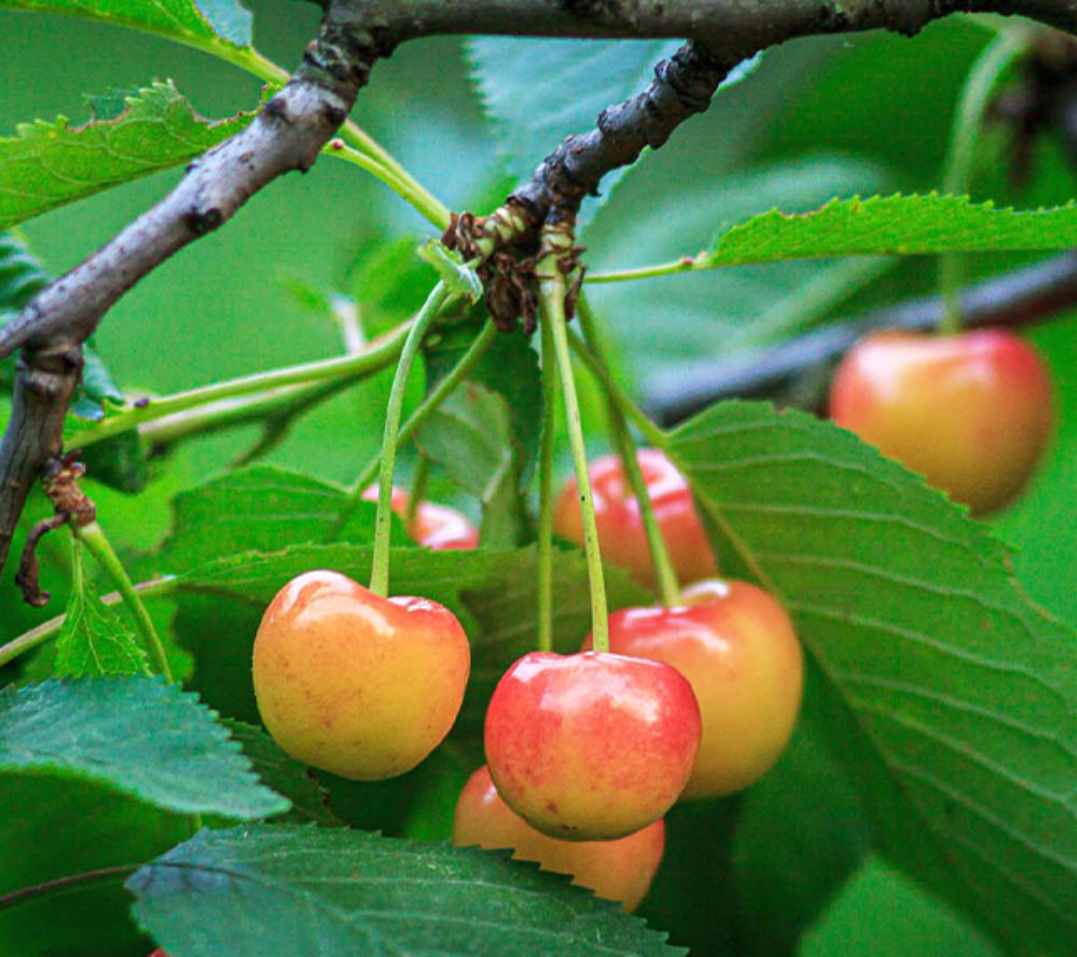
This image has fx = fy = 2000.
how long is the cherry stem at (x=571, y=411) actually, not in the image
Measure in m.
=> 0.047 m.
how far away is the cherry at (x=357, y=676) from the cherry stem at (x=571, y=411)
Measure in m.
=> 0.036 m.
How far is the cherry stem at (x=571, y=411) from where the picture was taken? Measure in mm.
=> 206 mm.
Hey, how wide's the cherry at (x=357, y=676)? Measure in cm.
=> 2.1 cm.
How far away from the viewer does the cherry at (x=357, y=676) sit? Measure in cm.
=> 19.2 cm.
